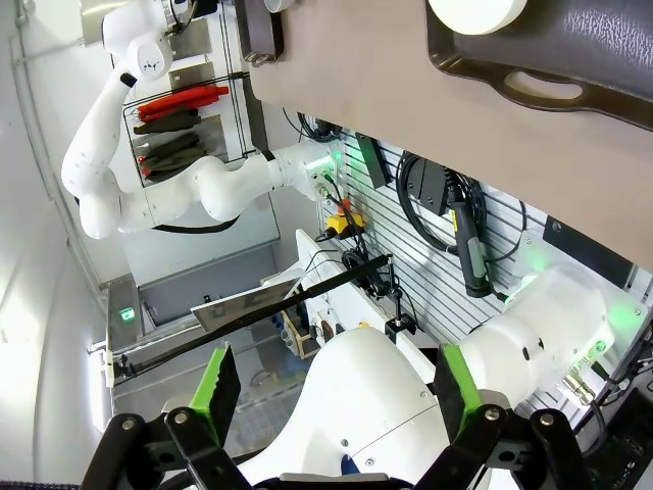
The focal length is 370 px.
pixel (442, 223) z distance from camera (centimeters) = 73.4
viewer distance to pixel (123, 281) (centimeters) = 478.4
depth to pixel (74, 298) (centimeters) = 355.5
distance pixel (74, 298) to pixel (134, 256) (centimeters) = 110.6
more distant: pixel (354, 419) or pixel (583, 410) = pixel (583, 410)
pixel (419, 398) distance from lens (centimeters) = 36.8
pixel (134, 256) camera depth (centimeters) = 449.6
